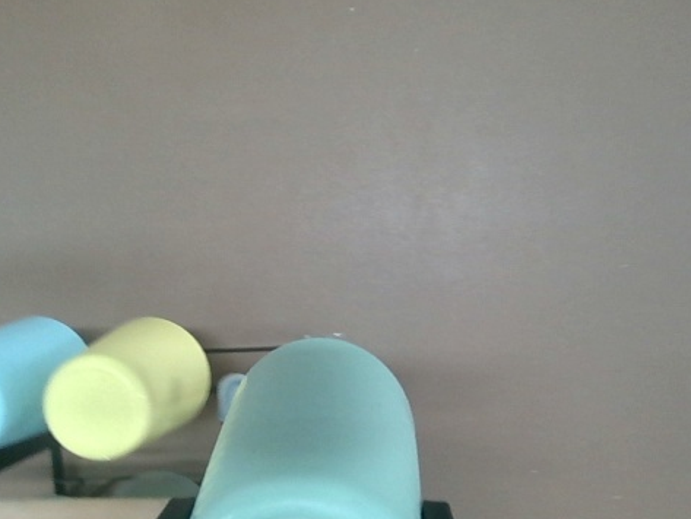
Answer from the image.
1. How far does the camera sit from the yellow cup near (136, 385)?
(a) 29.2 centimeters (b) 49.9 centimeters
(a)
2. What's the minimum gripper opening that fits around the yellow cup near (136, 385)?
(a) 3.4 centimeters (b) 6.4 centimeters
(b)
